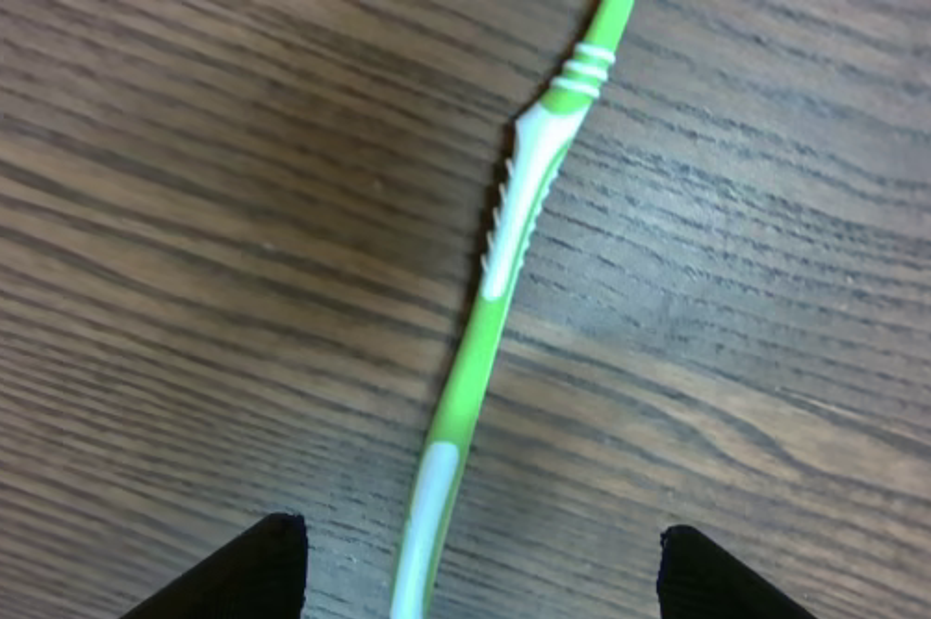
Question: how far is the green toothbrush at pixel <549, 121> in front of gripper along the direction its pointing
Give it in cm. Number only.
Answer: 5.3

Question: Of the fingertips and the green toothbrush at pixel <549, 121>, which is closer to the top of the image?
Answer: the green toothbrush at pixel <549, 121>

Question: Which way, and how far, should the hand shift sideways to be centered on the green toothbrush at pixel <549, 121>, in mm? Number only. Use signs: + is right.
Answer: +15

